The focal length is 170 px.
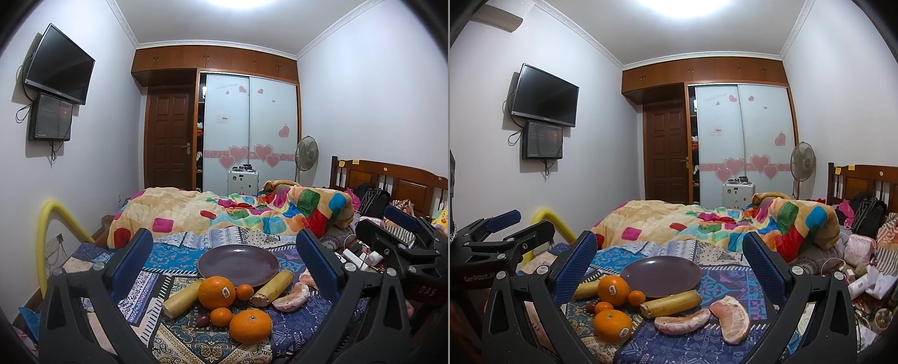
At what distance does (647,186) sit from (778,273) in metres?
3.065

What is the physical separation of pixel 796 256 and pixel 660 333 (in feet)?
1.942

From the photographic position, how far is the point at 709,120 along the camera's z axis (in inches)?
85.11

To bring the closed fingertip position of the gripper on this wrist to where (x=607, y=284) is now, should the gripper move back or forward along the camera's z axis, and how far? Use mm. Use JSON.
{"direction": "forward", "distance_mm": 142}

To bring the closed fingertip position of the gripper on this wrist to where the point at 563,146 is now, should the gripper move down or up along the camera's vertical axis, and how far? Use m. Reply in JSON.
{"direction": "up", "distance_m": 0.407}

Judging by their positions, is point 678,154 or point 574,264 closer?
point 574,264

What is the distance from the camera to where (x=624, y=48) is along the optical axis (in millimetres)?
1819

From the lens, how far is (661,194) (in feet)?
9.911

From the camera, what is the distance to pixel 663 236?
75.1cm

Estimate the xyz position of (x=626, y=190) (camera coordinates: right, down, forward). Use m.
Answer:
(-0.659, 0.077, 2.645)

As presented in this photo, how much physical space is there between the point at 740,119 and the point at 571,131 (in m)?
2.021

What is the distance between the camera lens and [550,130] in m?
1.120

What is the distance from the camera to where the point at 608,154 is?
2.153m

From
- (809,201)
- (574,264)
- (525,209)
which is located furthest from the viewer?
(525,209)

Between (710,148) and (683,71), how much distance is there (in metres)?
1.222

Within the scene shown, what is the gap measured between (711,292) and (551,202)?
1.443m

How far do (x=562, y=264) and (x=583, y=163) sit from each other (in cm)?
184.0

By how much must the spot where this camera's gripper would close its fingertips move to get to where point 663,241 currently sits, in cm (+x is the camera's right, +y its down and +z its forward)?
(-2.2, 20.4, 59.4)

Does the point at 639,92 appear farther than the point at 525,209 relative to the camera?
Yes

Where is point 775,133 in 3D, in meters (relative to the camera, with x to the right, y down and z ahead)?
(1.411, -0.694, 1.907)

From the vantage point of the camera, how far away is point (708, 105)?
2139mm

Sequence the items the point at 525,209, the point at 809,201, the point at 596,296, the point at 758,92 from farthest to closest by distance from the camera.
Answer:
the point at 758,92 → the point at 525,209 → the point at 809,201 → the point at 596,296

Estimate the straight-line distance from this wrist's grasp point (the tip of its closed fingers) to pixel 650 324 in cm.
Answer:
22.7

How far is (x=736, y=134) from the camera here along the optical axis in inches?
81.58

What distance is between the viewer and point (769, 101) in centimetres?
186.9

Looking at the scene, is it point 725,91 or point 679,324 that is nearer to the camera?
point 679,324

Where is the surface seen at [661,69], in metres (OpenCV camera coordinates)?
(-0.111, -1.754, 2.183)
